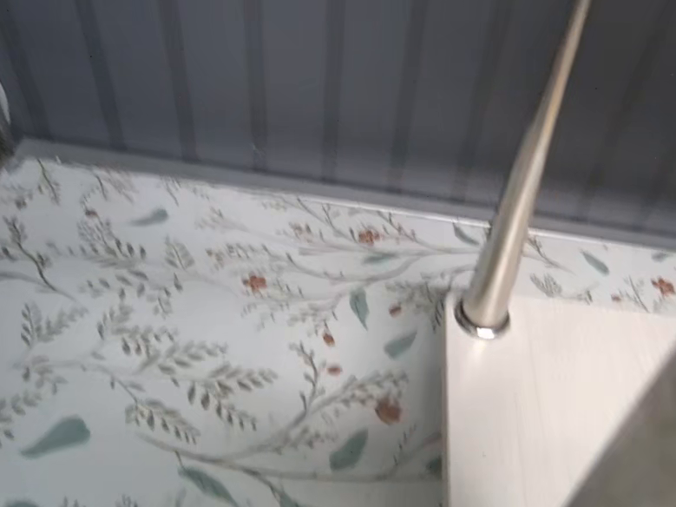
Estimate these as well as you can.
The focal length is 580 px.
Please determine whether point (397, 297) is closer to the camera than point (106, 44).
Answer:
Yes
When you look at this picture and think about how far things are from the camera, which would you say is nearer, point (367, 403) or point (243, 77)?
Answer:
Point (367, 403)
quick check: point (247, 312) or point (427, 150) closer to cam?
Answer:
Point (247, 312)
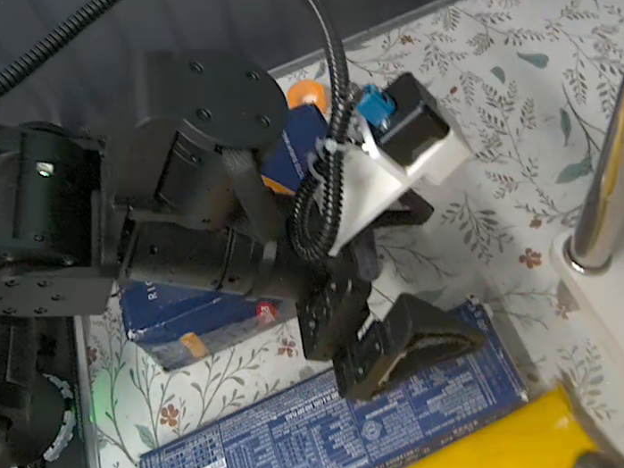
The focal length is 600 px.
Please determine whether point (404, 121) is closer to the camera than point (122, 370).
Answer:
Yes
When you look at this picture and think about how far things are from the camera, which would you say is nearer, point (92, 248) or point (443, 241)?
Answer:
Point (92, 248)
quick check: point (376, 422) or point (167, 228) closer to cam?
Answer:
Point (167, 228)
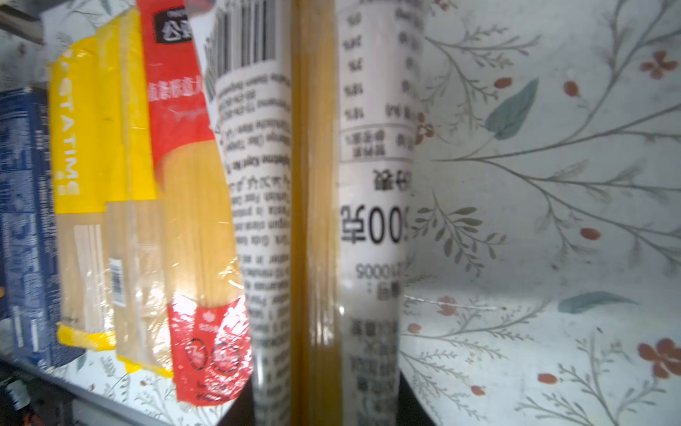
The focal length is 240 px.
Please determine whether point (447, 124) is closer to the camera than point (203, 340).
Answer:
Yes
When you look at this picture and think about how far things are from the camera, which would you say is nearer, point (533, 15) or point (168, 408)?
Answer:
Point (533, 15)
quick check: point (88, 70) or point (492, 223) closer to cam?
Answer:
Point (492, 223)
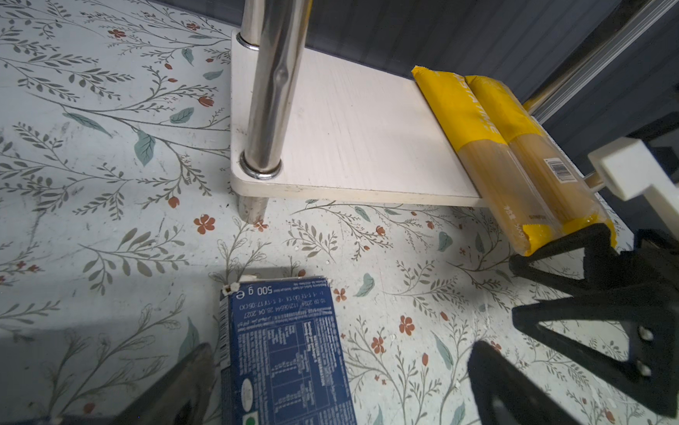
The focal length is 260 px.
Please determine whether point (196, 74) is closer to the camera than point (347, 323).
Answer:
No
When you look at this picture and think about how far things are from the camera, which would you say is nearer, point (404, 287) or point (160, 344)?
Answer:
Point (160, 344)
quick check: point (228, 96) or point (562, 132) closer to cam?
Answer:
Point (228, 96)
